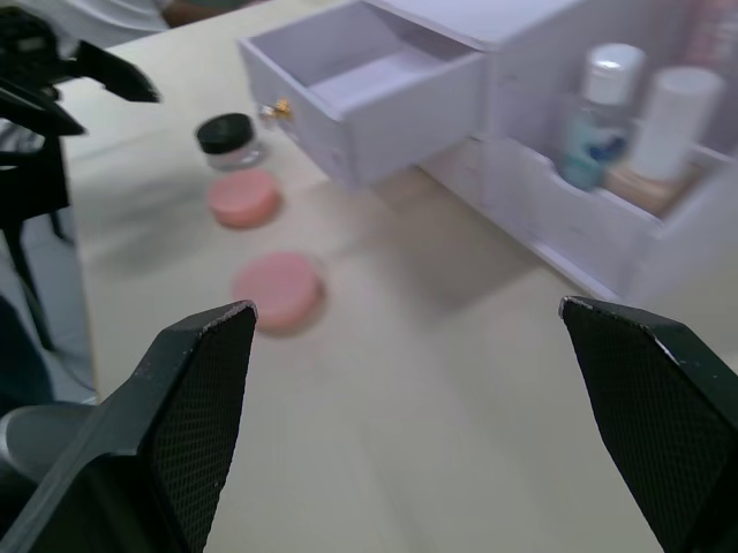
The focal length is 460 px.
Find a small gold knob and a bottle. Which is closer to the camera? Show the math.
Small gold knob: at (280, 112), depth ≈ 27.1 cm
Bottle: at (597, 131), depth ≈ 23.2 cm
Depths: 23.2 < 27.1
Closer: bottle
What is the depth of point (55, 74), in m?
0.325
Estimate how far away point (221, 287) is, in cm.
30.1
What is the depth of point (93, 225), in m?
0.365
